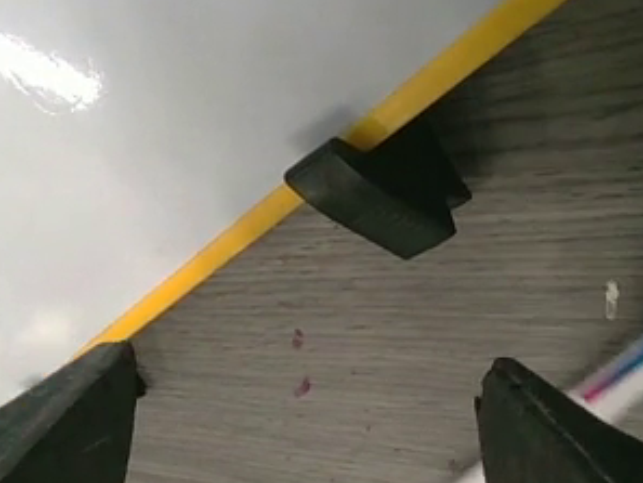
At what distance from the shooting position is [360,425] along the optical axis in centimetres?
22.4

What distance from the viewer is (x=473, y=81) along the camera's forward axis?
0.162 meters

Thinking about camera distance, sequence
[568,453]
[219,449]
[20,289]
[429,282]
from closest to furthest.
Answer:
1. [568,453]
2. [429,282]
3. [20,289]
4. [219,449]

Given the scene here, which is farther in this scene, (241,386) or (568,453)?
(241,386)

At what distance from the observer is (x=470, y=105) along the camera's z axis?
16.5cm

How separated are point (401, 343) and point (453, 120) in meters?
0.060

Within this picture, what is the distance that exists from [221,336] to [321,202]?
0.108m

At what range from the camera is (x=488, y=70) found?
0.523 feet

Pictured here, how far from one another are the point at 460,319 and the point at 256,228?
51mm

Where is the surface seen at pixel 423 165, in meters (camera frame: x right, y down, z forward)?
(0.018, -0.014, 0.153)

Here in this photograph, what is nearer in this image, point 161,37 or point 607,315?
point 161,37

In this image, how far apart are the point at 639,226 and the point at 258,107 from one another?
0.073 meters

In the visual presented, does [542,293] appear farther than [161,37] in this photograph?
Yes

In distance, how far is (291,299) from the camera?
0.219m

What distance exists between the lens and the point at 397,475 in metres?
0.224

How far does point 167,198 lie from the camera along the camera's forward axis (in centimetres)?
17.4

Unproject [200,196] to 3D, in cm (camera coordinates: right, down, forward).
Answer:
(-2.4, -0.9, 17.1)

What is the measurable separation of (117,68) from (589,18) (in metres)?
0.081

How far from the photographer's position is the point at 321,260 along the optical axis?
20.7cm

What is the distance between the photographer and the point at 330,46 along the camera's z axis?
0.136m

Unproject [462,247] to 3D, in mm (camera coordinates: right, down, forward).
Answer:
(30, 1, 181)

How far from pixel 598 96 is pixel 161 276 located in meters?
0.103

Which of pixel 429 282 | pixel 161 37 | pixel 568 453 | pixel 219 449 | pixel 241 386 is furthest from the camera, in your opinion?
pixel 219 449
